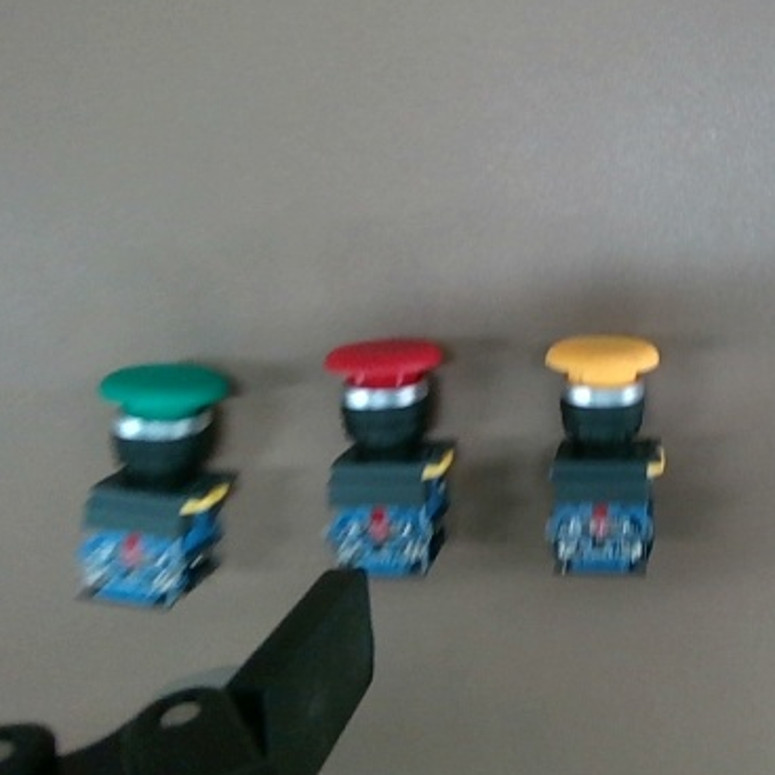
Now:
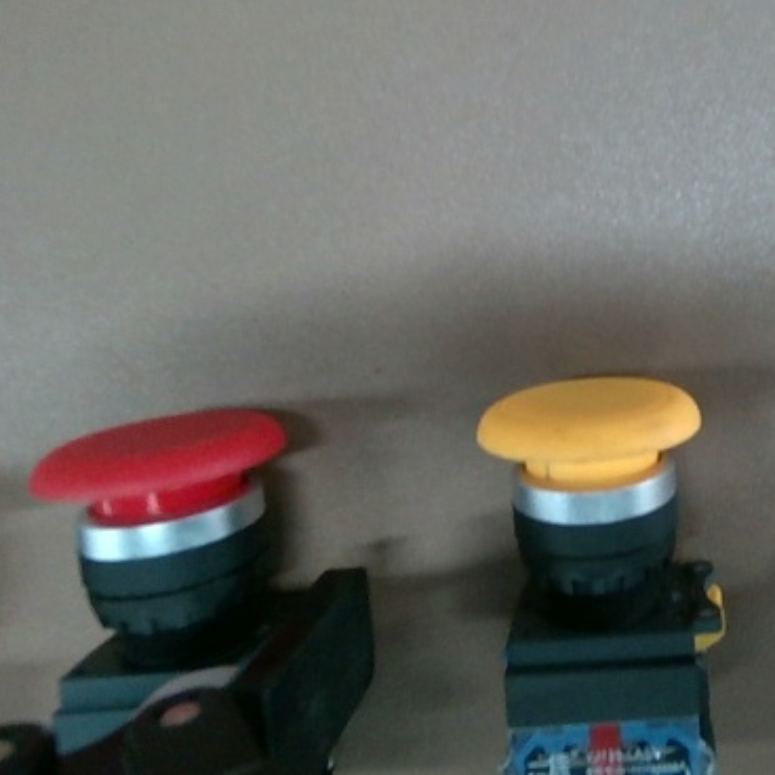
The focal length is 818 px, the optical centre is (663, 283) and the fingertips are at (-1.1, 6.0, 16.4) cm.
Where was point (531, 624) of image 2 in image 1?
[566, 453]
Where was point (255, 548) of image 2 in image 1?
[424, 411]
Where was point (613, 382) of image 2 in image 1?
[617, 336]
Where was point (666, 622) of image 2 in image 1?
[635, 459]
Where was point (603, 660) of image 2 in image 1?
[601, 474]
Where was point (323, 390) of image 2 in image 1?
[459, 332]
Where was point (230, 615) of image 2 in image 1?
[406, 445]
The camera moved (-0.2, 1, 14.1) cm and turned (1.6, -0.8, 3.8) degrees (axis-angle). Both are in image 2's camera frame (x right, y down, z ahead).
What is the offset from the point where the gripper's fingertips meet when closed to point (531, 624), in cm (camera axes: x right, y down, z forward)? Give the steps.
Same point in image 1: (566, 453)
Lens distortion: small
Corrected for the turn = (566, 453) rotated by (-1.6, 0.8, -3.8) degrees = (589, 482)
Parallax in y = 482 - 624 = -142 px
Pixels from centre = 482 - 283 = 199 px
Depth = (focal length * move down - pixels from centre * move ahead) / parallax = (818 * 1 - 199 * 14.1) / (-142) = (818 - 2805.9) / (-142) = -1987.9 / (-142) = 14.0 cm
Right of the camera = (x - centre x) * depth / focal length = (531 - 663) * 14.0 / 818 = -2.3 cm
Down from the camera = (y - centre y) * depth / focal length = (624 - 283) * 14.0 / 818 = 5.8 cm
From the fingertips = (right, down, depth) - fingertips = (-2.3, 5.8, 14.0) - (-1.1, 6.0, 16.4) = (-1.2, -0.2, -2.4) cm
If I closed now, would that point be between the fingertips? yes
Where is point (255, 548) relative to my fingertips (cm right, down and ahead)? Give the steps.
Same point in image 1: (424, 411)
Lens distortion: small
Corrected for the turn = (424, 411) rotated by (-1.6, 0.8, -3.8) degrees = (445, 449)
Parallax in x = 445 - 255 = 190 px
Pixels from centre = 445 - 663 = -218 px
Depth = (focal length * move right - pixels from centre * move ahead) / parallax = (818 * (-0.2) - (-218) * 14.1) / 190 = (-163.6 - (-3073.8)) / 190 = 2910.2 / 190 = 15.3 cm
Right of the camera = (x - centre x) * depth / focal length = (255 - 663) * 15.3 / 818 = -7.6 cm
Down from the camera = (y - centre y) * depth / focal length = (548 - 283) * 15.3 / 818 = 5.0 cm
From the fingertips = (right, down, depth) - fingertips = (-7.6, 5.0, 15.3) - (-1.1, 6.0, 16.4) = (-6.5, -1.0, -1.1) cm
If I closed now, would that point be between the fingertips? no
